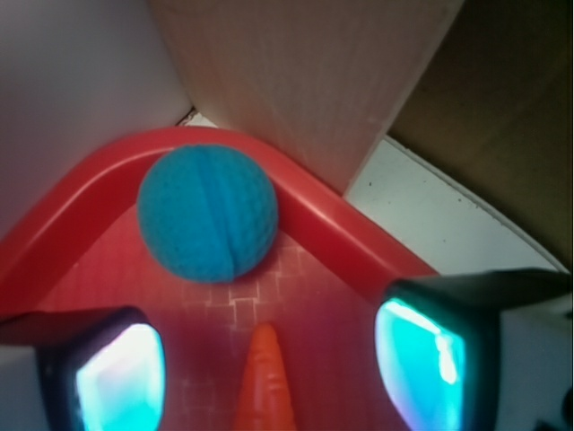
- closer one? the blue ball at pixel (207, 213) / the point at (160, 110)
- The blue ball at pixel (207, 213).
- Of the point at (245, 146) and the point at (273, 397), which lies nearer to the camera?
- The point at (273, 397).
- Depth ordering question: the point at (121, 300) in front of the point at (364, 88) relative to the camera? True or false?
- False.
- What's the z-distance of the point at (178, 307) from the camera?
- 10.0 centimeters.
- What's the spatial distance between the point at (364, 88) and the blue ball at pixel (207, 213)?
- 4.2 centimeters.
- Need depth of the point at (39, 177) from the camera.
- 9.2 centimeters.
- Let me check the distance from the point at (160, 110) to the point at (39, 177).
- 4.9 centimeters.
